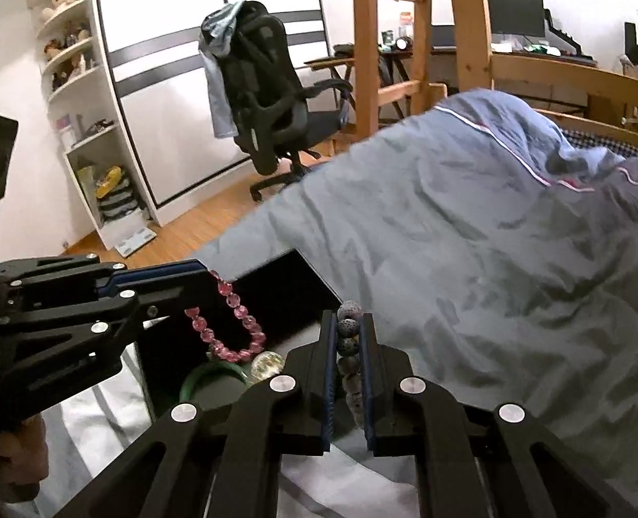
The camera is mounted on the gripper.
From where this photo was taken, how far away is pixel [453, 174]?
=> 0.413 m
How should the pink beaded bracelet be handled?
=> It should be gripped gently and lifted without pulling, so that its string is not strained.
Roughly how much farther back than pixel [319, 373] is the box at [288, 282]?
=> 0.218 m
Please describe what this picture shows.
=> A black gripper holds a string of grey beads above a dark tray with other jewellery on a grey-covered bed, while another gripper reaches in from the left and an office chair, shelves and a desk stand in the background.
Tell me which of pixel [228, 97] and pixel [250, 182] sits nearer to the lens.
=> pixel [228, 97]
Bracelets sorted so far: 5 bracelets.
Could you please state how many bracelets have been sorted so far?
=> 5 bracelets
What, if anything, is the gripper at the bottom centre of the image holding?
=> A string of grey beads
